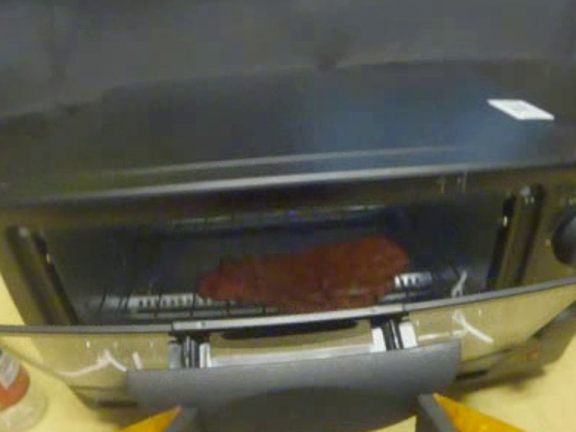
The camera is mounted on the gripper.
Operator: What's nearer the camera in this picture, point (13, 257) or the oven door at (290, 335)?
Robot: The oven door at (290, 335)
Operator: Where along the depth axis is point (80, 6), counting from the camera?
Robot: 48.3 cm
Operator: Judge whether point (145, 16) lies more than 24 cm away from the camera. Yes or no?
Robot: Yes
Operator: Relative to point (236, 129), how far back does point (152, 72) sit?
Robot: 29.5 cm
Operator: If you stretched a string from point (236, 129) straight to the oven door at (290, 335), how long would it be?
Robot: 13.8 cm
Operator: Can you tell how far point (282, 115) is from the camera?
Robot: 26.1 cm
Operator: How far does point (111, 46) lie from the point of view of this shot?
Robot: 51.4 cm
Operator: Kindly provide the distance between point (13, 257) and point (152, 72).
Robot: 41.0 cm
